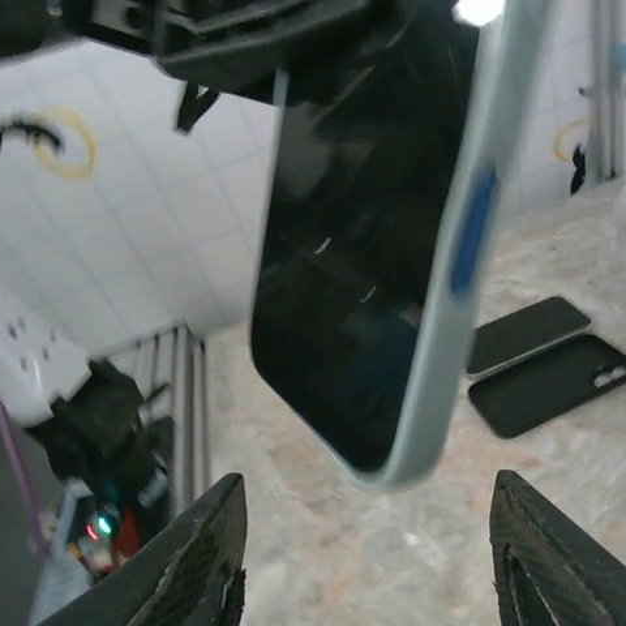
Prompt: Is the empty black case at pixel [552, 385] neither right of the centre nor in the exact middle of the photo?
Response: No.

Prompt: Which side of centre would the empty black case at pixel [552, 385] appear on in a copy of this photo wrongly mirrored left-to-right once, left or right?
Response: Left.

